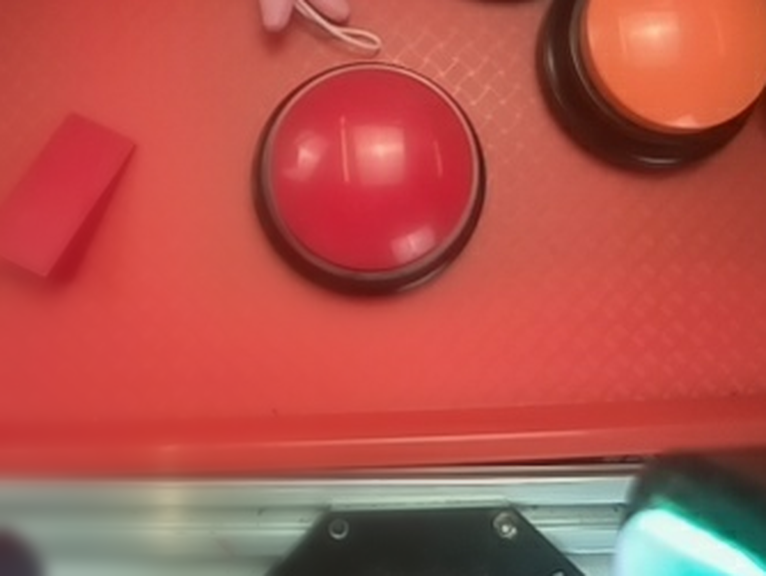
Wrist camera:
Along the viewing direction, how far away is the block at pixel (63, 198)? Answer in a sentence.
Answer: The distance between the camera and the block at pixel (63, 198) comes out to 28 cm.
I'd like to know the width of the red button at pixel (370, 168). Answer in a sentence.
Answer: The red button at pixel (370, 168) is approximately 8 cm in width.
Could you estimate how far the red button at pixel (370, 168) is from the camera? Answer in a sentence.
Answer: As far as I can tell, the red button at pixel (370, 168) is 27 cm from the camera.
